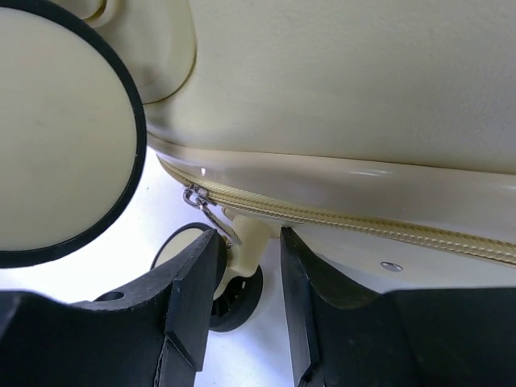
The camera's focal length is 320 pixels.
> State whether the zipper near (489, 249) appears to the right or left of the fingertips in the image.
right
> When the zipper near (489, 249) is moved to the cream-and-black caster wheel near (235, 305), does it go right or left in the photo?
left
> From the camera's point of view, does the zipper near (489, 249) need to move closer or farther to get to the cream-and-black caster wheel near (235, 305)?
farther
